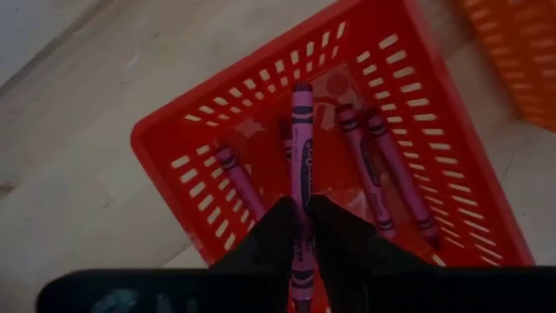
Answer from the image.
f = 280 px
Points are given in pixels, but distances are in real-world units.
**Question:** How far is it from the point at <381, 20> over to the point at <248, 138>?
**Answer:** about 8.8 centimeters

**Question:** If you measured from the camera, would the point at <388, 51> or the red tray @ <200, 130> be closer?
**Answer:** the point at <388, 51>

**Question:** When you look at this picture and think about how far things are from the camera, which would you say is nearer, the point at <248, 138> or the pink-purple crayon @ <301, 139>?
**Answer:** the pink-purple crayon @ <301, 139>

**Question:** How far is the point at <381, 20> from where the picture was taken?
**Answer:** about 10.6 centimeters

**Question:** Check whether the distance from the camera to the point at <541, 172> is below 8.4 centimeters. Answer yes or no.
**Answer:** no

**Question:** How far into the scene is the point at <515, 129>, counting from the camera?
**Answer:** about 16.1 centimeters

